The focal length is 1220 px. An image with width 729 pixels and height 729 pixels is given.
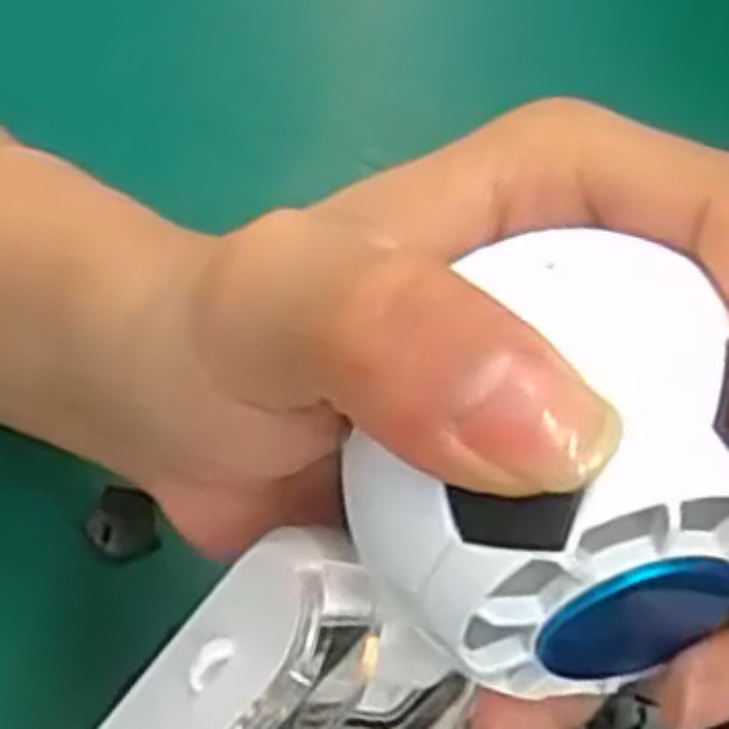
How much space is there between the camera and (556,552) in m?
0.14

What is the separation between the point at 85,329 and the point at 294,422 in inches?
2.42

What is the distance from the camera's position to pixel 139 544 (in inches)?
12.03

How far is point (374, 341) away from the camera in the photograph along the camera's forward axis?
13.4 centimetres

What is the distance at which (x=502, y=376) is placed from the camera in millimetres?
136

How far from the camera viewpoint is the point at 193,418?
0.18 metres

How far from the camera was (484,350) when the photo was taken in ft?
0.45

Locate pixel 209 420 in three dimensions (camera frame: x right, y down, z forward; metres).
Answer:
(-0.022, 0.008, 0.175)

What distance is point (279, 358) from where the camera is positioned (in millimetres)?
152

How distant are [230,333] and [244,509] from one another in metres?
0.06

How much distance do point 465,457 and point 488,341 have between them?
13 mm

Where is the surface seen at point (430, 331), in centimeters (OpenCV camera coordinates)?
(0.7, -0.4, 13.6)

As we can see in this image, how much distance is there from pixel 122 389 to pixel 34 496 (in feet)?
0.39

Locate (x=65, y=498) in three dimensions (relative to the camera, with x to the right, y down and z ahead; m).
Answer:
(-0.073, 0.032, 0.307)

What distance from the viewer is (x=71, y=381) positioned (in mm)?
228

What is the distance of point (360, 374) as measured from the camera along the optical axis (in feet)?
0.45
